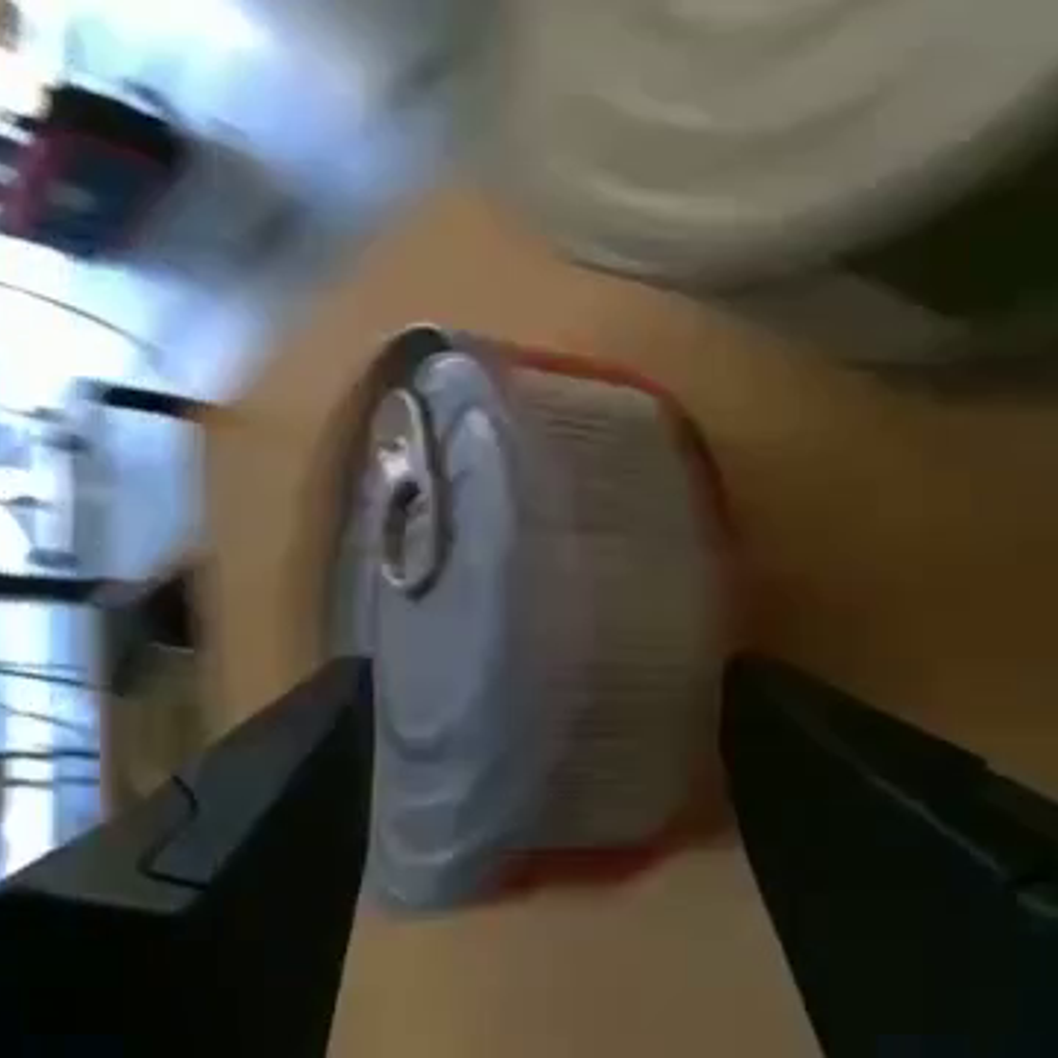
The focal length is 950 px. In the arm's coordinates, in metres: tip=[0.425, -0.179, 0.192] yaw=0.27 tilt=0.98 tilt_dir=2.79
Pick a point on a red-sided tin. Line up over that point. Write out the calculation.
Red-sided tin: pixel (539, 636)
Where the gripper would land: (559, 689)
Error right in the image: about -0.002 m
Error up in the image: about 0.006 m
Image right, in the arm's axes = (cos(yaw), sin(yaw)) = (cos(0.27), sin(0.27)) = (0.964, 0.267)
Image up, in the arm's axes = (-sin(yaw), cos(yaw)) = (-0.267, 0.964)
Move = error right * image right + error up * image up = -0.002 * (0.964, 0.267) + 0.006 * (-0.267, 0.964) = (-0.004, 0.005) m
New position = tip + move = (0.425, -0.179) + (-0.004, 0.005) = (0.421, -0.174) m
Length of the move = sqrt((-0.004)^2 + 0.005^2) = 0.006 m
Lined up before moving (within 0.02 m)? 0.006 < 0.02, so yes
